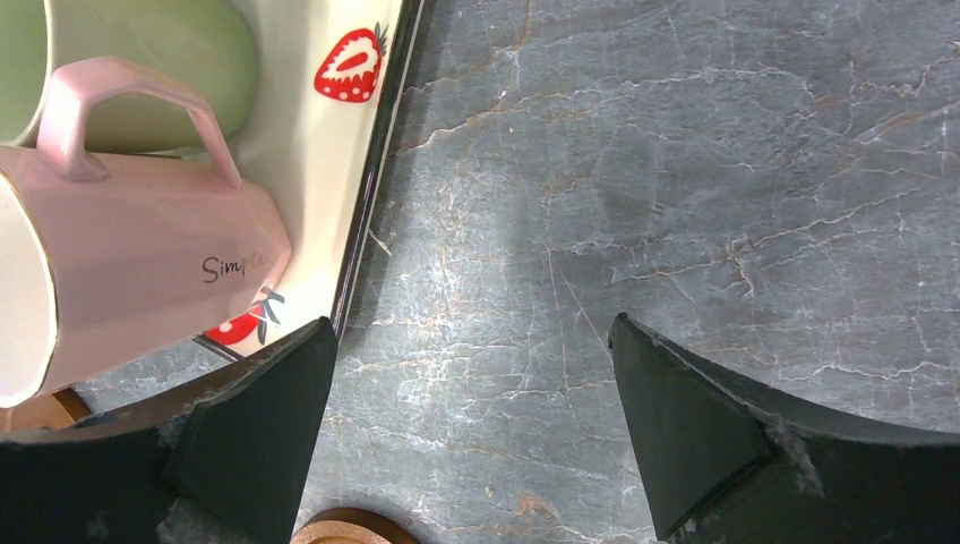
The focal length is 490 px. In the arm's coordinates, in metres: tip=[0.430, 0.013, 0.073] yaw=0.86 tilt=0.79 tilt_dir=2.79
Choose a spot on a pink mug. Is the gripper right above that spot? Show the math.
Pink mug: at (145, 243)
Going straight down, the gripper lands at: (524, 290)
Offset right in the picture: about -0.109 m
Offset up in the picture: about 0.025 m
Picture right, in the arm's axes = (cos(yaw), sin(yaw)) = (cos(0.86), sin(0.86)) = (0.652, 0.758)
Picture up, in the arm's axes = (-sin(yaw), cos(yaw)) = (-0.758, 0.652)
Move = offset right * picture right + offset up * picture up = -0.109 * (0.652, 0.758) + 0.025 * (-0.758, 0.652) = (-0.090, -0.066) m
Goal = tip + move = (0.430, 0.013) + (-0.090, -0.066) = (0.340, -0.053) m
Distance to move = sqrt((-0.090)^2 + (-0.066)^2) = 0.112 m
Lined up (within 0.02 m)? 0.112 >= 0.02, so no
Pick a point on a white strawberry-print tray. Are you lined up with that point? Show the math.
White strawberry-print tray: at (308, 146)
Going straight down, the gripper lands at: (524, 290)
Offset right in the picture: about -0.105 m
Offset up in the picture: about 0.062 m
Picture right, in the arm's axes = (cos(yaw), sin(yaw)) = (cos(0.86), sin(0.86)) = (0.652, 0.758)
Picture up, in the arm's axes = (-sin(yaw), cos(yaw)) = (-0.758, 0.652)
Move = offset right * picture right + offset up * picture up = -0.105 * (0.652, 0.758) + 0.062 * (-0.758, 0.652) = (-0.115, -0.039) m
Goal = tip + move = (0.430, 0.013) + (-0.115, -0.039) = (0.315, -0.026) m
Distance to move = sqrt((-0.115)^2 + (-0.039)^2) = 0.121 m
Lined up (within 0.02 m)? 0.121 >= 0.02, so no
